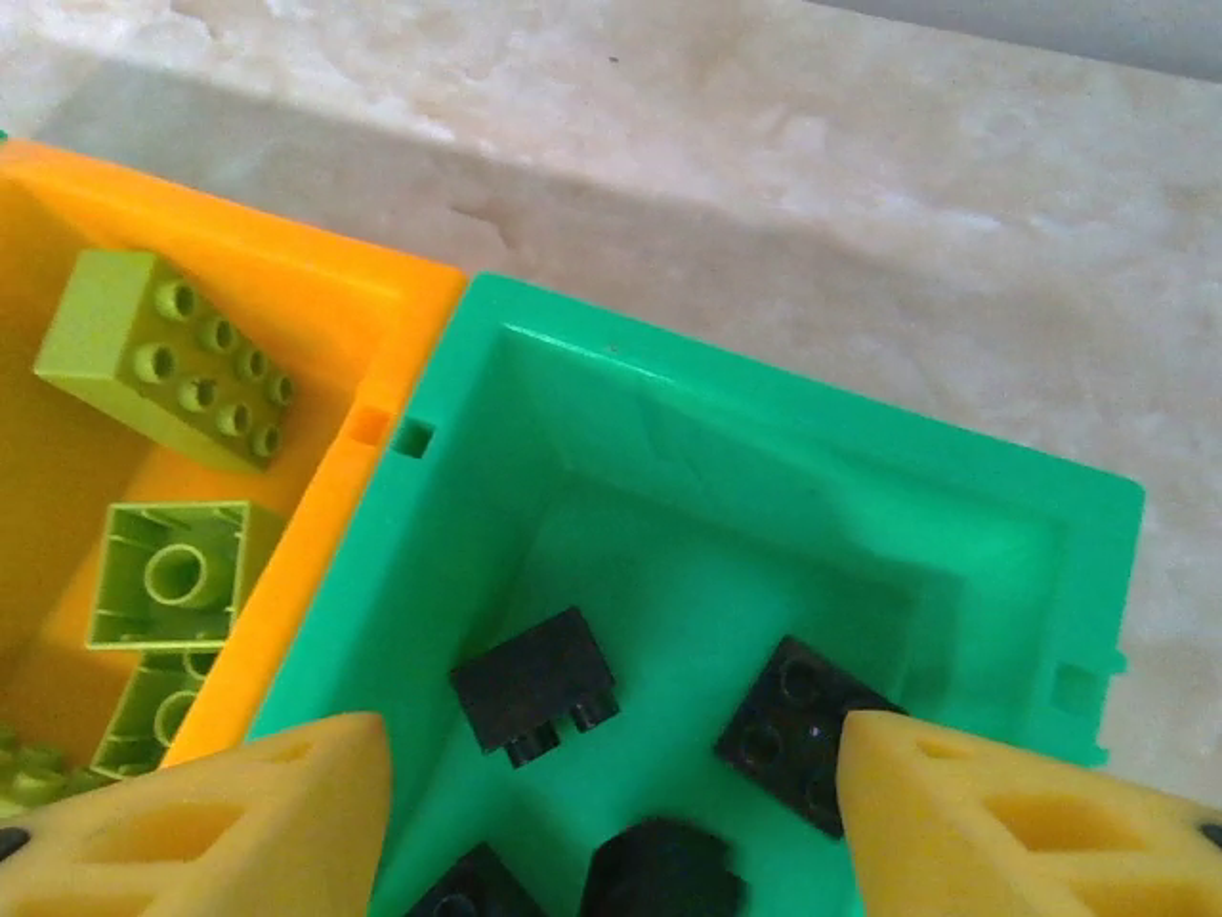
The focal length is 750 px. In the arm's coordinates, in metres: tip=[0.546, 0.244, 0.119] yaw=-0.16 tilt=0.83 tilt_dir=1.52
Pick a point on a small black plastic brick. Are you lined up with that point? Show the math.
Small black plastic brick: pixel (783, 736)
Spot straight below the gripper: (662, 753)
Error right in the picture ≈ 0.027 m
Error up in the picture ≈ 0.002 m
Picture right, in the arm's axes = (cos(yaw), sin(yaw)) = (cos(-0.16), sin(-0.16)) = (0.987, -0.159)
Picture up, in the arm's axes = (-sin(yaw), cos(yaw)) = (0.159, 0.987)
Move = error right × picture right + error up × picture up = 0.027 × (0.987, -0.159) + 0.002 × (0.159, 0.987) = (0.027, -0.002) m
New position = tip + move = (0.546, 0.244) + (0.027, -0.002) = (0.573, 0.242) m
Distance to move = √(0.027² + (-0.002)²) = 0.027 m
Lined up (within 0.02 m)? 0.027 ≥ 0.02, so no
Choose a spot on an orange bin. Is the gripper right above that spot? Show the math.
Orange bin: pixel (350, 314)
Spot straight below the gripper: (662, 753)
Error right in the picture ≈ -0.060 m
Error up in the picture ≈ 0.087 m
Picture right, in the arm's axes = (cos(yaw), sin(yaw)) = (cos(-0.16), sin(-0.16)) = (0.987, -0.159)
Picture up, in the arm's axes = (-sin(yaw), cos(yaw)) = (0.159, 0.987)
Move = error right × picture right + error up × picture up = -0.060 × (0.987, -0.159) + 0.087 × (0.159, 0.987) = (-0.045, 0.095) m
New position = tip + move = (0.546, 0.244) + (-0.045, 0.095) = (0.501, 0.339) m
Distance to move = √((-0.045)² + 0.095²) = 0.105 m
Lined up (within 0.02 m)? 0.105 ≥ 0.02, so no
